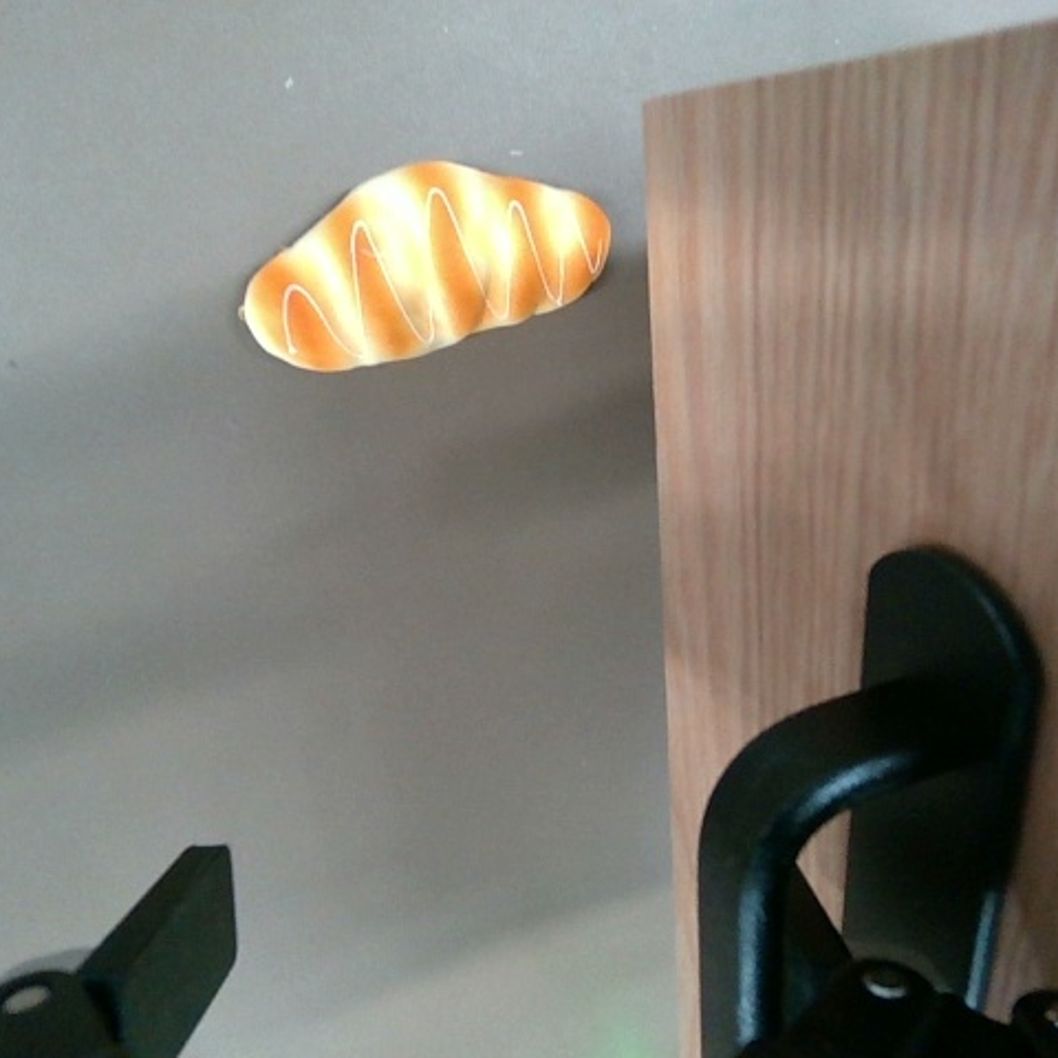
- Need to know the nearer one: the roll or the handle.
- The handle is the nearer one.
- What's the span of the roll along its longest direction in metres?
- Looks like 0.133 m.
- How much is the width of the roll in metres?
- About 0.060 m.
